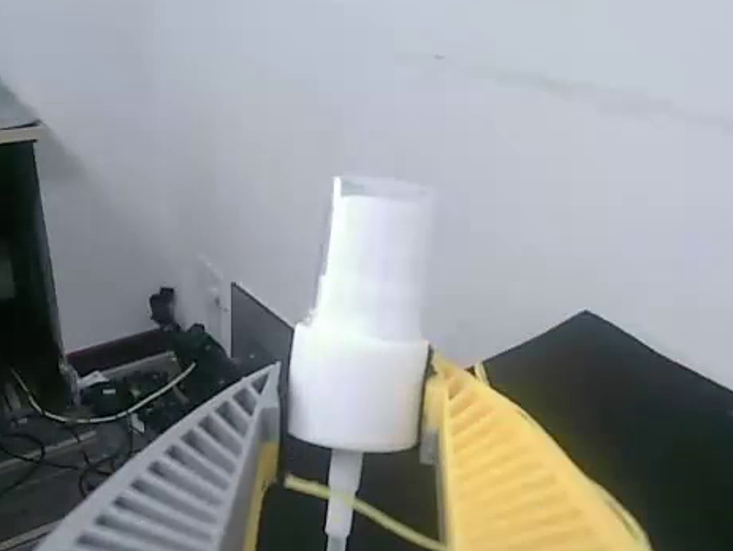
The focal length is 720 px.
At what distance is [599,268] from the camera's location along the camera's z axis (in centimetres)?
80.9

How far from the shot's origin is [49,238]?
168.3cm

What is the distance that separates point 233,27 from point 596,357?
0.91 metres

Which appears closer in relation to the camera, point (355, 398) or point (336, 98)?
point (355, 398)

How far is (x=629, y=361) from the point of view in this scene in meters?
0.75

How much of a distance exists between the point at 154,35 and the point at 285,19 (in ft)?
1.75

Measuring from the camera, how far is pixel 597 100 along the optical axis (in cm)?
75.6

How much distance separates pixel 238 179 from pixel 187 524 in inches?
55.06

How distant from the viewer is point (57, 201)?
5.421ft

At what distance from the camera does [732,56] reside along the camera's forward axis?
632 millimetres

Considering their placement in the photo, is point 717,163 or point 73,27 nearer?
point 717,163

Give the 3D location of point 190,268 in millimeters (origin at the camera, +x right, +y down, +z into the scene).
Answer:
(-427, -18, 1755)

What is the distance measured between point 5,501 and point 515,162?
1.28 m

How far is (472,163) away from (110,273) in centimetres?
115.3

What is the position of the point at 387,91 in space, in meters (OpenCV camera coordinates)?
(0.030, -0.266, 1.028)

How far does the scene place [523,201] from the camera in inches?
34.68

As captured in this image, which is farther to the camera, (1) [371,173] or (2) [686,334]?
(1) [371,173]

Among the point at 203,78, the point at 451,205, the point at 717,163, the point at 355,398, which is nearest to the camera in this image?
the point at 355,398

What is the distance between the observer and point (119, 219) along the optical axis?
5.681ft

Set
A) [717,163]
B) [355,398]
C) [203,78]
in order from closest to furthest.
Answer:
[355,398]
[717,163]
[203,78]

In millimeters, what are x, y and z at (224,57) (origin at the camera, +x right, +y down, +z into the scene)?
(-272, -415, 1363)

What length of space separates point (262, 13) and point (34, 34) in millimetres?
559

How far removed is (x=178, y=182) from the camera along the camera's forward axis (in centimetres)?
168.3
